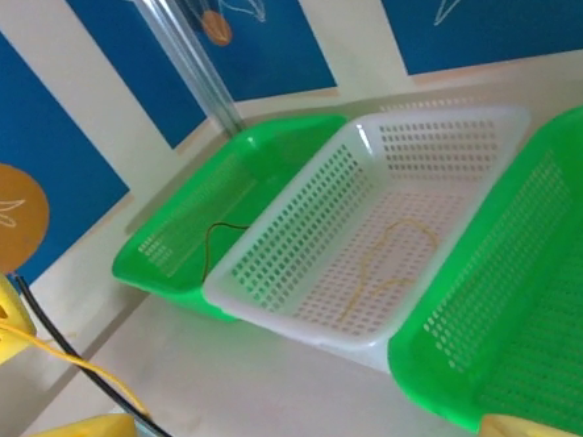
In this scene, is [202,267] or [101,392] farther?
[202,267]

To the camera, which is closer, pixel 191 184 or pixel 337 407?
pixel 337 407

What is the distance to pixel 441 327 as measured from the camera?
1.422ft

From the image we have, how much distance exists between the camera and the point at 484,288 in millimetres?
466

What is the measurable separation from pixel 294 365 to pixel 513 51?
43.6cm

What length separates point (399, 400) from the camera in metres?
0.474

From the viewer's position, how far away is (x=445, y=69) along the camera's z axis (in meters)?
0.668

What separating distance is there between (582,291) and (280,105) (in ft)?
1.920

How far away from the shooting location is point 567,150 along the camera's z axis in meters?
0.528

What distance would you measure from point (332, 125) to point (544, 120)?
0.296m

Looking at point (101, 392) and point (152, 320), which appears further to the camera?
point (152, 320)

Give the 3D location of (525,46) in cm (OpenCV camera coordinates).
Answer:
(26.3, -19.2, 58.7)

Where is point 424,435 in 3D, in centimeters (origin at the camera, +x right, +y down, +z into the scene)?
(11.6, 18.9, 43.6)

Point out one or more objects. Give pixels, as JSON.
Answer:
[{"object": "thin tan wire", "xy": [370, 265]}]

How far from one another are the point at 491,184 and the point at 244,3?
491mm

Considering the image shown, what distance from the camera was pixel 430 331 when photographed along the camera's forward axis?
42.6cm

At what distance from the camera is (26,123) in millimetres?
761

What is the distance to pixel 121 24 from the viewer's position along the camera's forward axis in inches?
33.66
